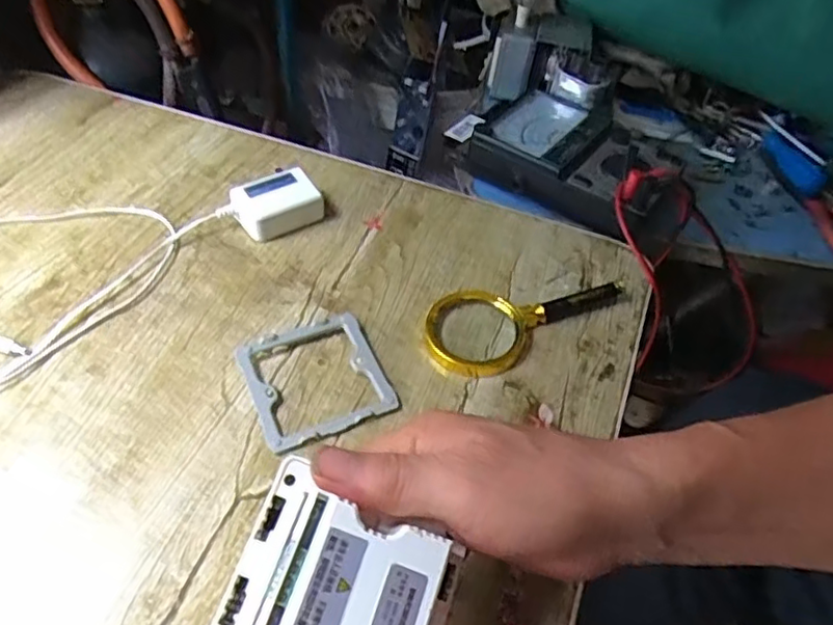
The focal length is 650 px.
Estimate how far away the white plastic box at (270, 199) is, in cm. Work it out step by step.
Opposite edges: (235, 219), (318, 188)
Physical size ≈ 7.0 cm
Size in the image = √((318 − 235)² + (219 − 188)²) = 89 px
Depth = focal length × physical size / size in the image = 650 × 7.0 / 89 = 51.1 cm
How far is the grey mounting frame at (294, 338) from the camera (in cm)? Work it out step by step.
Opposite edges: (253, 404), (377, 359)
Physical size ≈ 8.6 cm
Size in the image = √((377 − 253)² + (404 − 359)²) = 132 px
Depth = focal length × physical size / size in the image = 650 × 8.6 / 132 = 42.3 cm
